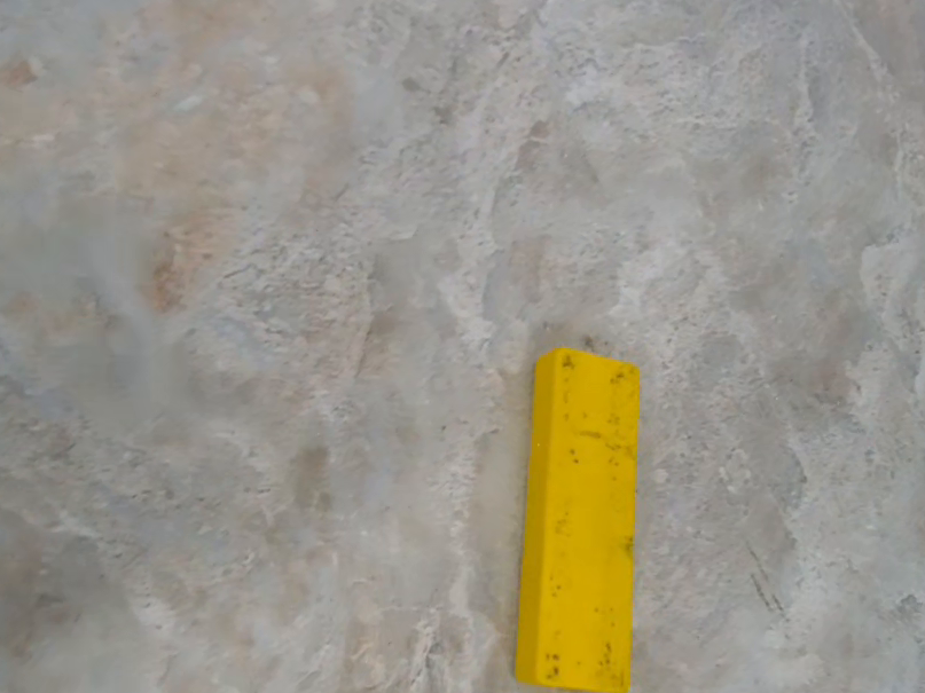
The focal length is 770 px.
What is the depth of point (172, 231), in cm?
20.7
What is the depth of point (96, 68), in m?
0.208
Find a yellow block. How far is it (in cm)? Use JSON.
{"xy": [578, 550], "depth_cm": 21.8}
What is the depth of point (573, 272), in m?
0.253
